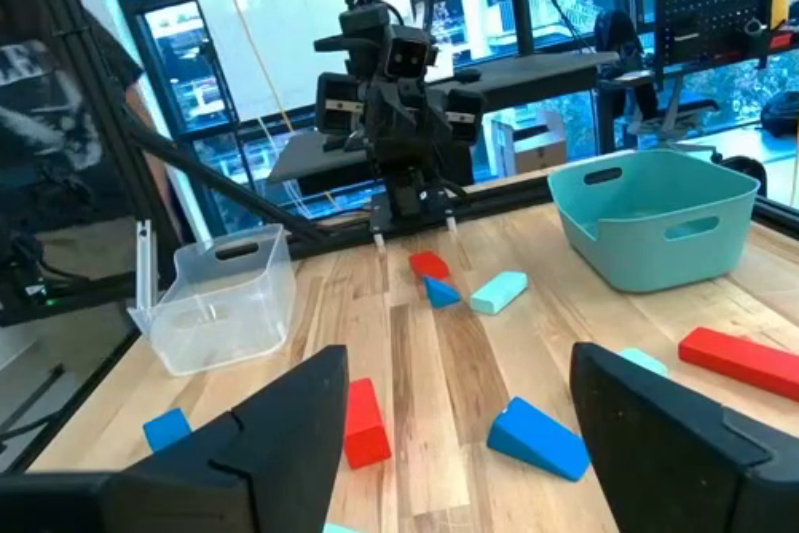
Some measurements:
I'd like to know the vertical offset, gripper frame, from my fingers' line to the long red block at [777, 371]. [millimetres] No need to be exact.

117 mm down

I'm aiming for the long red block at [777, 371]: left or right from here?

right

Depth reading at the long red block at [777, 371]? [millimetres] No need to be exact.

329 mm

